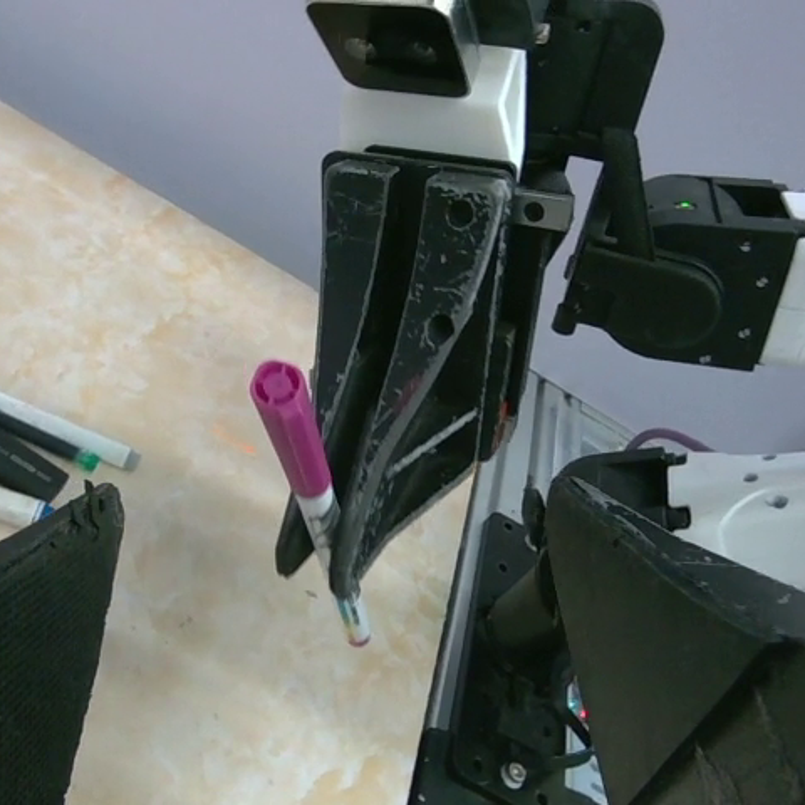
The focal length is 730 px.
1. Forward distance along the gripper's axis, fingertips to the white pen at (x=111, y=451)? In centimetres, please. Leave out the unit.
16.3
2. If you want to line up with the white pen at (x=111, y=451), is it a left or a right move?
left
